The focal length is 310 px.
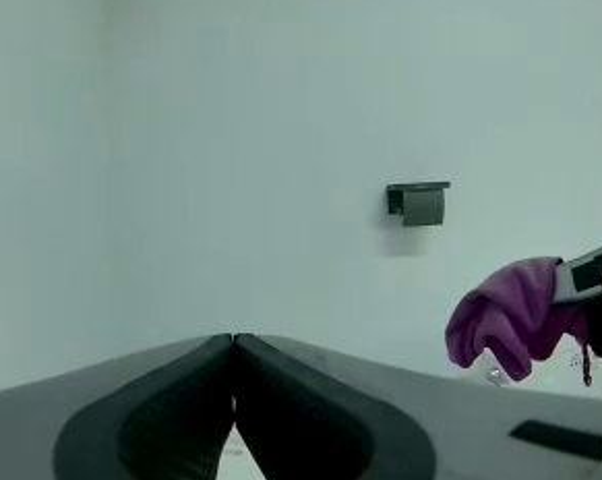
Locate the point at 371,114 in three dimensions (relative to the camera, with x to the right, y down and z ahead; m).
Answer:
(0.257, -0.426, 1.048)

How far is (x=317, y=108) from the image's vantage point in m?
1.043

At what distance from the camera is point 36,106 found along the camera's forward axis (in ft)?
2.147

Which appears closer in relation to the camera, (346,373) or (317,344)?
(346,373)

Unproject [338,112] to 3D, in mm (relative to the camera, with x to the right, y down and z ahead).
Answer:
(141, -437, 1046)

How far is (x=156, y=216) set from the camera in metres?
1.097

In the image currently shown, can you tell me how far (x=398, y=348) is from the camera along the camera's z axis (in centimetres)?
116.4

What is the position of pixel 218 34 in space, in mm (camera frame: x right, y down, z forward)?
(-289, -780, 996)

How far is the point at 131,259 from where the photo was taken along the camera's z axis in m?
1.122

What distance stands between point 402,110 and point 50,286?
1295 millimetres

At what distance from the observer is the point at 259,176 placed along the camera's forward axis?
3.535 ft

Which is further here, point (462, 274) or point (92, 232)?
point (462, 274)

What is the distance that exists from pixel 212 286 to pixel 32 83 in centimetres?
92.2

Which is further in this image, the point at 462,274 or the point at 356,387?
the point at 462,274

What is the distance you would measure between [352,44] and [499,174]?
71.0cm

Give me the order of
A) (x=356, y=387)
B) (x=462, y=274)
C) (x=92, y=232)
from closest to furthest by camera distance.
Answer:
(x=356, y=387) < (x=92, y=232) < (x=462, y=274)

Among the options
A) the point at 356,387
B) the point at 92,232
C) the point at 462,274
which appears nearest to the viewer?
the point at 356,387

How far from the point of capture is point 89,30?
2.775 ft

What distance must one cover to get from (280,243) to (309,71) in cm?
62.4

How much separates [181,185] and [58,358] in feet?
2.402

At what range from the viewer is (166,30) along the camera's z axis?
988mm

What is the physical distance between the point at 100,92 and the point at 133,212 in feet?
1.666

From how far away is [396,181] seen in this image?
108.2 cm
